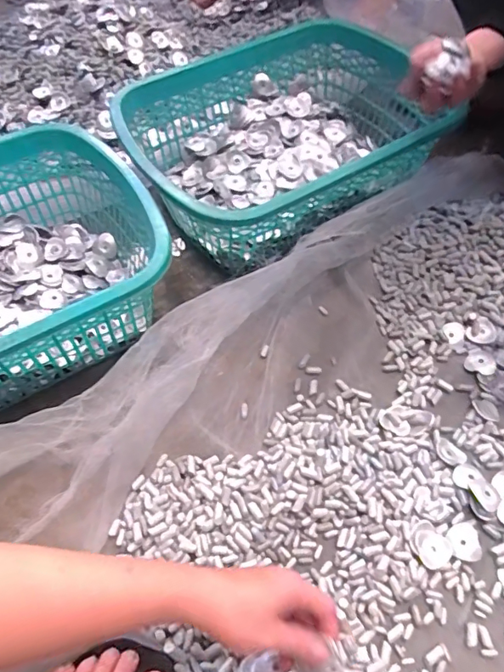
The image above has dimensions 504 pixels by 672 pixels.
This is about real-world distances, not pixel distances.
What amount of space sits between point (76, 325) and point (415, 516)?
415 millimetres

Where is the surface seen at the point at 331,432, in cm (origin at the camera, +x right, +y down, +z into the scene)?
(9.3, 11.4, 57.8)

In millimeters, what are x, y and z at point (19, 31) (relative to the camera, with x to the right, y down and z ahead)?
(-497, -651, 1047)

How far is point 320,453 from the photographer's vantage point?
1.789 feet

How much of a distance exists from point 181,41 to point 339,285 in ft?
2.16

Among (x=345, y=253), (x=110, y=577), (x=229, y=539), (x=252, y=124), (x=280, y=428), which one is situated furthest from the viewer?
(x=252, y=124)

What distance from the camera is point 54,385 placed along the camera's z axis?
626 millimetres

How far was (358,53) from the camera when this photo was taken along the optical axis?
81.3 centimetres

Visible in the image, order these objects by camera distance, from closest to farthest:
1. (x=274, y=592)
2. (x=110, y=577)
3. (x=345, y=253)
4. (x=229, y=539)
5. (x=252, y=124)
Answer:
(x=110, y=577) < (x=274, y=592) < (x=229, y=539) < (x=345, y=253) < (x=252, y=124)

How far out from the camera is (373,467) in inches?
21.47

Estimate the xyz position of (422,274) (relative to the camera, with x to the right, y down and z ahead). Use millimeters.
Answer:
(237, -85, 683)

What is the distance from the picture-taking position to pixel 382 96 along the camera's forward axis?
2.697 ft

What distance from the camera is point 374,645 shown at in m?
0.46

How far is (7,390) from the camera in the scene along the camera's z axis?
57.2cm

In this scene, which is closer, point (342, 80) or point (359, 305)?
point (359, 305)

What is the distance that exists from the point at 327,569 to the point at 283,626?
0.15 meters

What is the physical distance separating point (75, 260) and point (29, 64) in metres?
0.54

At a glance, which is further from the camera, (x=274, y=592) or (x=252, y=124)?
(x=252, y=124)

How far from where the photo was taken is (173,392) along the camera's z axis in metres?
0.57

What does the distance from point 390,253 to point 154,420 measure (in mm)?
413

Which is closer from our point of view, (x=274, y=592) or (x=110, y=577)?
(x=110, y=577)

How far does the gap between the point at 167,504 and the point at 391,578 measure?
24.0cm

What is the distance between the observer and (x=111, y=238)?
28.57 inches
